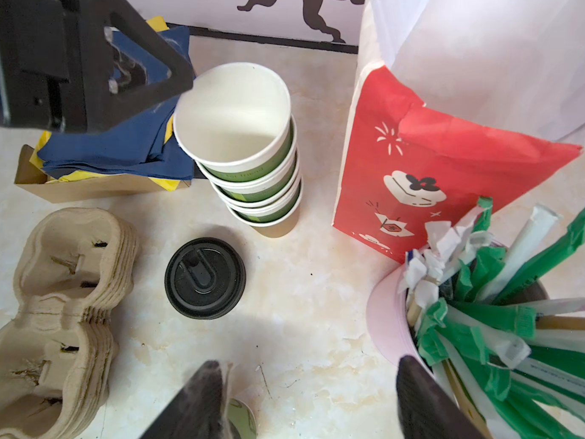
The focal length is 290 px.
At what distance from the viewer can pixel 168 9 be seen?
0.54 meters

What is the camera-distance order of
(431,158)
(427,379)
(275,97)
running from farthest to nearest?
(275,97) → (431,158) → (427,379)

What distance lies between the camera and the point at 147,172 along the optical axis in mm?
346

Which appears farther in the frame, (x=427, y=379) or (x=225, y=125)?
(x=225, y=125)

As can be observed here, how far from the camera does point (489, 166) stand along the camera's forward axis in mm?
133

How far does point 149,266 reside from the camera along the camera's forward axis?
0.39 m

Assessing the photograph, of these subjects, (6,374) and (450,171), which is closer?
(450,171)

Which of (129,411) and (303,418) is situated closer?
(303,418)

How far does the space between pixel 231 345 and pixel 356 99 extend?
299mm

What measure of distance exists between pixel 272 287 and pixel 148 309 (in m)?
0.16

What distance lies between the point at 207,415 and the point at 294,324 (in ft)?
0.89

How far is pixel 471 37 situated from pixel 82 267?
0.51 meters

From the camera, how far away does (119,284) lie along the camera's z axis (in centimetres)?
32.8

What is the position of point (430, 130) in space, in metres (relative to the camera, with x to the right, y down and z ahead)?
(0.065, -0.040, 0.129)

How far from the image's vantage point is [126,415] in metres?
0.34

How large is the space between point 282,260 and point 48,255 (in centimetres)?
26.4

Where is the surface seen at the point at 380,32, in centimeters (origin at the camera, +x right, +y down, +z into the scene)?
(5.1, -10.1, 15.8)

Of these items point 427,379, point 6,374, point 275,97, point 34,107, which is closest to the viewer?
point 427,379

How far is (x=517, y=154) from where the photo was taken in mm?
121

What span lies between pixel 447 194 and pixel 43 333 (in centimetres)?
38.7

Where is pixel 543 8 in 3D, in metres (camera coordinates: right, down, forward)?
(0.224, -0.176, 0.236)

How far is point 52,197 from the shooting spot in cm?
41.6

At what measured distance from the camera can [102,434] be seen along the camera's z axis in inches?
13.21
